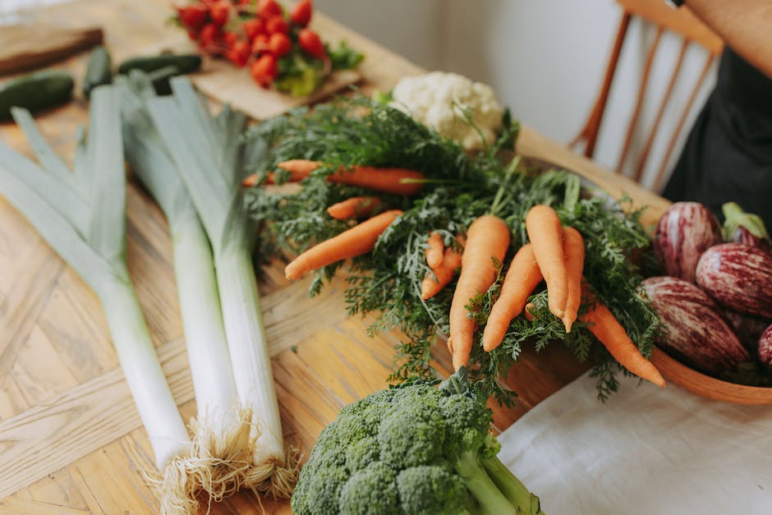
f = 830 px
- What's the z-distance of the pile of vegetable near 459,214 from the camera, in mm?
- 900 millimeters, roughly.
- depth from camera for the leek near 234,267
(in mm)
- Maybe 923 millimeters.
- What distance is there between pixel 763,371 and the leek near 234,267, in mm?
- 551 millimeters
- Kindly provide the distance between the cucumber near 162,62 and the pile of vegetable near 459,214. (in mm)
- Best guess: 624 millimeters.
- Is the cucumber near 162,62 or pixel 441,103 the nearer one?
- Pixel 441,103.
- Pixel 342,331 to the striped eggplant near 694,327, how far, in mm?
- Best guess: 358 millimeters.
